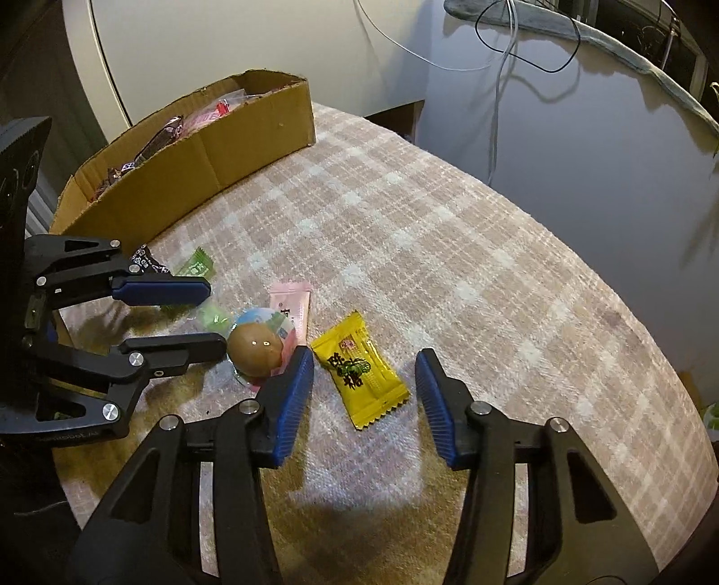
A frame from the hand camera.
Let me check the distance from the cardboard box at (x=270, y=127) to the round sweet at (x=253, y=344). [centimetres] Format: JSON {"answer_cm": 17.3}
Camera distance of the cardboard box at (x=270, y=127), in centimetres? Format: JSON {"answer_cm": 19.1}
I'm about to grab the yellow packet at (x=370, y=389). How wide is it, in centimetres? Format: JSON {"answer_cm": 2.4}
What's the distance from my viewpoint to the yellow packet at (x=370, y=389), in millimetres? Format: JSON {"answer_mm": 115}
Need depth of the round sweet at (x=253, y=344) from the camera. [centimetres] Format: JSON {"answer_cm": 11.4}
